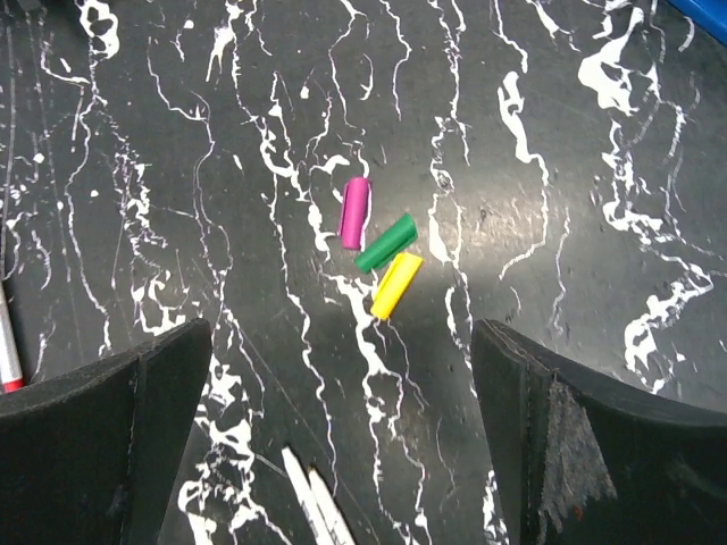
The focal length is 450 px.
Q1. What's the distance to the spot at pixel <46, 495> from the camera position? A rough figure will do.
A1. 7 cm

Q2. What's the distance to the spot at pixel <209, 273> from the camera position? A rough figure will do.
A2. 28 cm

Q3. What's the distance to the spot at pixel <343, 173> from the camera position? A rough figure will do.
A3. 27 cm

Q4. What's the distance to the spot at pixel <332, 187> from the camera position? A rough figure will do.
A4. 27 cm

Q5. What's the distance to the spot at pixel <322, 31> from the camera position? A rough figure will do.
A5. 27 cm

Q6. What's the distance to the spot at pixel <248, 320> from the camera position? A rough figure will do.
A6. 28 cm

